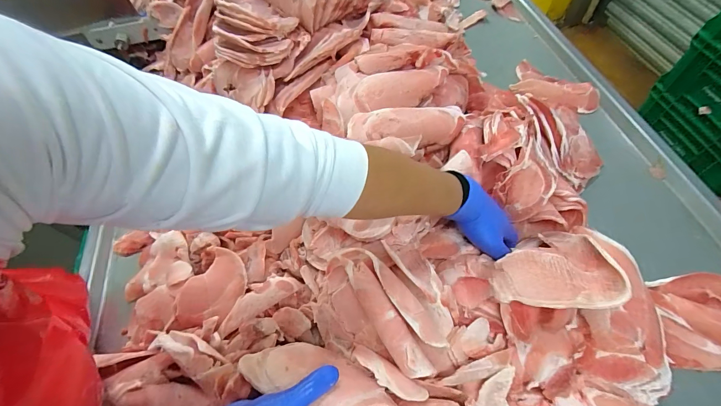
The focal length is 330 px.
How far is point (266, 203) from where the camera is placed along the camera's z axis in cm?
29.0

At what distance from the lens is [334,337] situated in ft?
1.564

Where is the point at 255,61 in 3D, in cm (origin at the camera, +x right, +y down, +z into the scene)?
(-20.2, -27.3, 63.9)

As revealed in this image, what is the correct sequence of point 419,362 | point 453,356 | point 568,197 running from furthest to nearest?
point 568,197, point 453,356, point 419,362

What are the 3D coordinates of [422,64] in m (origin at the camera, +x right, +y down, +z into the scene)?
(0.115, -0.258, 0.619)

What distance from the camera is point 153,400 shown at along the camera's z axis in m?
0.458

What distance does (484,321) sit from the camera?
453 millimetres

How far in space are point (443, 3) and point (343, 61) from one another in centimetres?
27.6

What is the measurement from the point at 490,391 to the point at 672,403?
0.271 metres

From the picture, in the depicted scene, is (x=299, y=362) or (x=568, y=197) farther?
(x=568, y=197)

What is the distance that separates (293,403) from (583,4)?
2.657 meters

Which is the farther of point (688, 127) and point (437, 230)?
point (688, 127)

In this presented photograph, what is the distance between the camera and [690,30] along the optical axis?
167.4 centimetres

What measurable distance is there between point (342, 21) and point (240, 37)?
0.216 metres

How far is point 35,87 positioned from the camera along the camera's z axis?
162mm

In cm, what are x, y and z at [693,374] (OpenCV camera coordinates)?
(48.3, 24.8, 48.2)

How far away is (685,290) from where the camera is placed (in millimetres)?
539

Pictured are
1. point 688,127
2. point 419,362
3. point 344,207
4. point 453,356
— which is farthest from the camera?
point 688,127

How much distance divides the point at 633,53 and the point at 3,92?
8.547 feet

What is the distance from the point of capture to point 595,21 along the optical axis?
6.727ft

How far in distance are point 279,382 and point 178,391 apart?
0.179 m

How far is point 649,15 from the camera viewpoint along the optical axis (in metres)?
1.799

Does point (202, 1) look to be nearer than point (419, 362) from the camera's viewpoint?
No
